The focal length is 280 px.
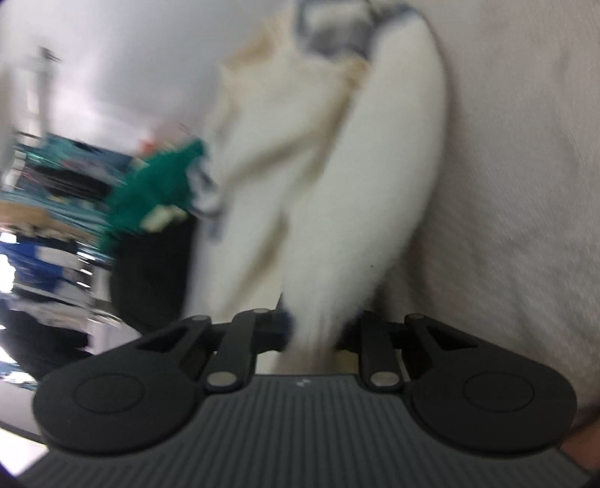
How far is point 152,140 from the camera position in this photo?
5.817 ft

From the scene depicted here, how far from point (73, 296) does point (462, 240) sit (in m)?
1.764

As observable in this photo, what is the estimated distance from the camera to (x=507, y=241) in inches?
4.29

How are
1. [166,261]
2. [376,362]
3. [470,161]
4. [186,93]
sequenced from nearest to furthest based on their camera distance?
[376,362]
[470,161]
[166,261]
[186,93]

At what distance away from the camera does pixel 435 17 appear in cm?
15.7

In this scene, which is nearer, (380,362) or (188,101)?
(380,362)

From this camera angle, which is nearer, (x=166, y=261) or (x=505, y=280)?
(x=505, y=280)

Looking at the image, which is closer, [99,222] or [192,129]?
[99,222]

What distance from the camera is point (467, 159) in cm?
13.3

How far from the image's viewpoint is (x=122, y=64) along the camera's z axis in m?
1.187

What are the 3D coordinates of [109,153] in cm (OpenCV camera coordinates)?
(-144.4, -60.2, 163.0)

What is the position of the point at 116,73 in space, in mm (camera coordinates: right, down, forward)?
(-1177, -1002, 1230)

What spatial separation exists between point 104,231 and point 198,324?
25.56 inches

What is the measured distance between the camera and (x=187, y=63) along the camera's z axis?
1.315 m

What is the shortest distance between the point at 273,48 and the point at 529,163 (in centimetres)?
47.6

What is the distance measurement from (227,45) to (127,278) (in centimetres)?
136.1

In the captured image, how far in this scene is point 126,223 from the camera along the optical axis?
534 millimetres

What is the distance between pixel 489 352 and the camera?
59 millimetres

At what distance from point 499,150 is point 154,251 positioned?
64.3 cm

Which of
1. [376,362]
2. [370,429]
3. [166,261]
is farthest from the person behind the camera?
[166,261]

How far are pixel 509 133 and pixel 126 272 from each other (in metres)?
0.720

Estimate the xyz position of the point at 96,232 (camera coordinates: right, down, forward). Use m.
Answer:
(-1.185, -0.015, 1.261)

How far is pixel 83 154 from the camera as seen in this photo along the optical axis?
133.4cm
